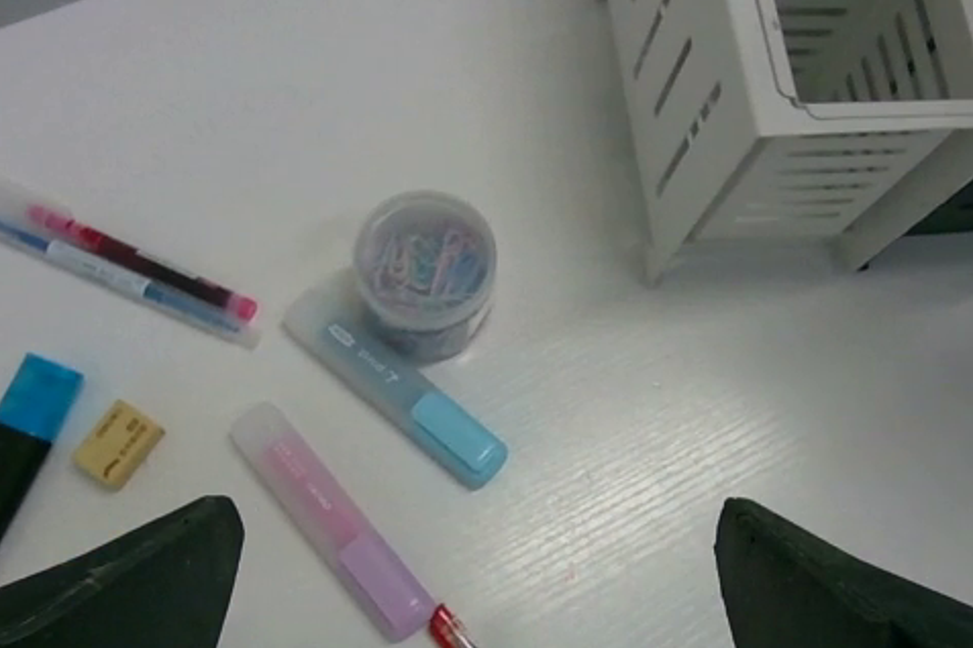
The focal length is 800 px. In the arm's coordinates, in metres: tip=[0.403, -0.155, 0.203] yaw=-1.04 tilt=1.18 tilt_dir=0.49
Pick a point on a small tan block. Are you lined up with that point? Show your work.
Small tan block: at (125, 435)
Where the gripper would land, going straight down: (448, 597)
Error right in the image ≈ -0.137 m
Error up in the image ≈ 0.065 m
Image right, in the arm's axes = (cos(yaw), sin(yaw)) = (cos(-1.04), sin(-1.04)) = (0.506, -0.862)
Image up, in the arm's axes = (-sin(yaw), cos(yaw)) = (0.862, 0.506)
Move = error right × image right + error up × image up = -0.137 × (0.506, -0.862) + 0.065 × (0.862, 0.506) = (-0.013, 0.151) m
New position = tip + move = (0.403, -0.155) + (-0.013, 0.151) = (0.390, -0.004) m
Distance to move = √((-0.013)² + 0.151²) = 0.152 m
Lined up (within 0.02 m)? 0.152 ≥ 0.02, so no
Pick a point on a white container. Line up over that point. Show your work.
White container: at (823, 80)
Where the gripper would land, going straight down: (448, 597)
Error right in the image ≈ 0.173 m
Error up in the image ≈ 0.236 m
Image right, in the arm's axes = (cos(yaw), sin(yaw)) = (cos(-1.04), sin(-1.04)) = (0.506, -0.862)
Image up, in the arm's axes = (-sin(yaw), cos(yaw)) = (0.862, 0.506)
Move = error right × image right + error up × image up = 0.173 × (0.506, -0.862) + 0.236 × (0.862, 0.506) = (0.291, -0.030) m
New position = tip + move = (0.403, -0.155) + (0.291, -0.030) = (0.694, -0.185) m
Distance to move = √(0.291² + (-0.030)²) = 0.293 m
Lined up before the move (within 0.02 m)? 0.293 ≥ 0.02, so no
